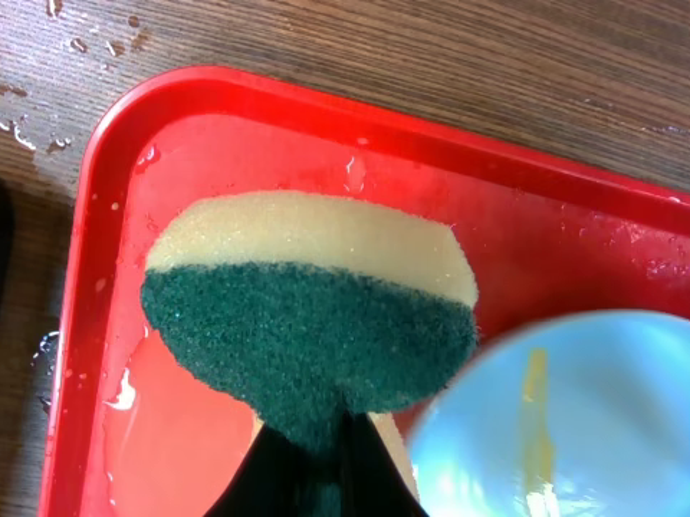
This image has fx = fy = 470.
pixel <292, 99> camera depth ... 165 millimeters
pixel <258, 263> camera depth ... 76 millimeters
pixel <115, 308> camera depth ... 190 millimeters
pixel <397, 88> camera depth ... 185 millimeters
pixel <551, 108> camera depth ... 194 millimeters
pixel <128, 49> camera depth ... 170 millimeters
